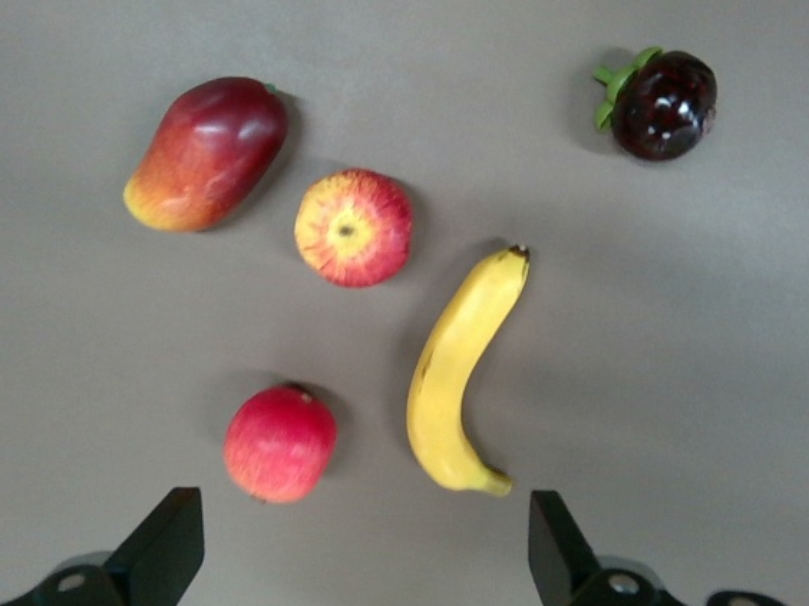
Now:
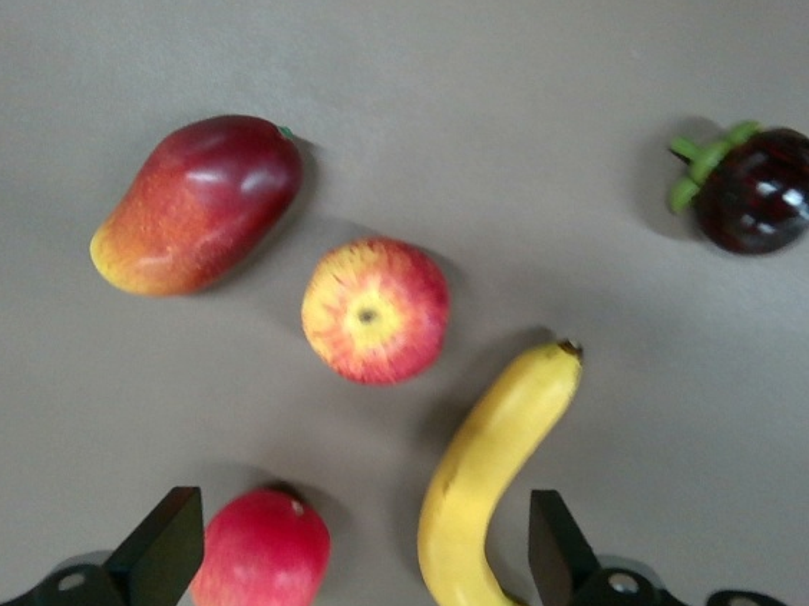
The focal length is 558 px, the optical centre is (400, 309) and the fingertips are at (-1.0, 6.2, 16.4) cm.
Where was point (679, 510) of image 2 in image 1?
[624, 387]
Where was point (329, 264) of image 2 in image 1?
[313, 191]
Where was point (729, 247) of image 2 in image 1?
[642, 156]
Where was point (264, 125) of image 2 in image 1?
[253, 83]
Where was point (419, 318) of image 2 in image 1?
[386, 229]
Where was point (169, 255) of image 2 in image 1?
[187, 195]
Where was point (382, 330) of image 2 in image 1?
[358, 241]
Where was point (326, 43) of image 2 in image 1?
[299, 11]
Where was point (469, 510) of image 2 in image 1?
[445, 390]
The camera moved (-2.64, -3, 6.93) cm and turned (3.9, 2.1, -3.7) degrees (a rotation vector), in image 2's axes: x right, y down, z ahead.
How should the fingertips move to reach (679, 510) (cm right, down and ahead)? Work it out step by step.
Same point in image 1: (624, 387)
Lens distortion: small
With the camera's turn undone = (624, 387) rotated by (-3.9, -2.1, 3.7) degrees = (597, 438)
Shift in x = 597 - 679 = -82 px
Pixels from centre = 597 - 400 = 197 px
Depth = (focal length × move right - pixels from centre × move ahead) / shift = (558 × (-2.64) - 197 × 6.93) / (-82) = (-1473.12 - 1365.21) / (-82) = -2838.33 / (-82) = 34.6 cm
Right of the camera ≈ 17.5 cm
Down from the camera ≈ 12.6 cm
Offset = (right, down, depth) - fingertips = (17.5, 12.6, 34.6) - (-1.0, 6.2, 16.4) = (18.5, 6.4, 18.2) cm
Would the fingertips close on that exact spot? no
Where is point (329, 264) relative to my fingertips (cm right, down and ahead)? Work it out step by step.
Same point in image 1: (313, 191)
Lens distortion: small
With the camera's turn undone = (313, 191) rotated by (-3.9, -2.1, 3.7) degrees = (300, 224)
Shift in y = 224 - 264 = -40 px
Pixels from centre = 224 - 309 = -85 px
Depth = (focal length × move down - pixels from centre × move ahead) / shift = (558 × (-3) - (-85) × 6.93) / (-40) = (-1674 - (-589.05)) / (-40) = -1084.95 / (-40) = 27.1 cm
Right of the camera = (x - centre x) × depth / focal length = (329 - 400) × 27.1 / 558 = -3.4 cm
Down from the camera = (y - centre y) × depth / focal length = (264 - 309) × 27.1 / 558 = -2.2 cm
Offset = (right, down, depth) - fingertips = (-3.4, -2.2, 27.1) - (-1.0, 6.2, 16.4) = (-2.4, -8.4, 10.7) cm
Would the fingertips close on that exact spot? no
